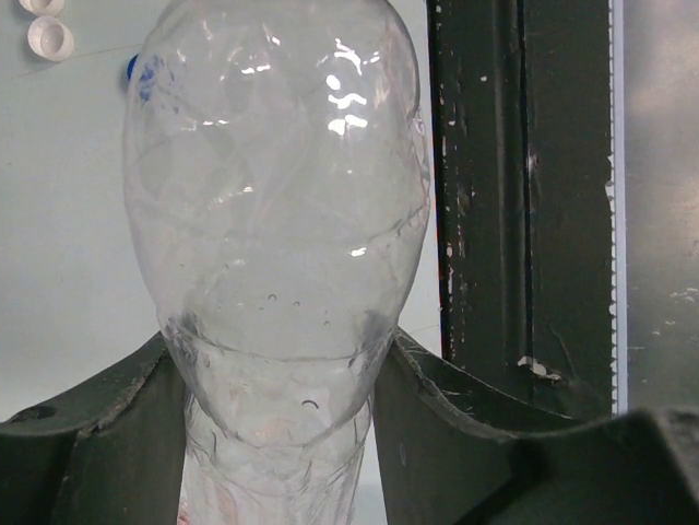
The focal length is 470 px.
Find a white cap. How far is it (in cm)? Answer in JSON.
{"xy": [50, 38], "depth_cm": 37.1}
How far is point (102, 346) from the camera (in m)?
0.392
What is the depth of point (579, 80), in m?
0.335
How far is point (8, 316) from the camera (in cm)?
39.8
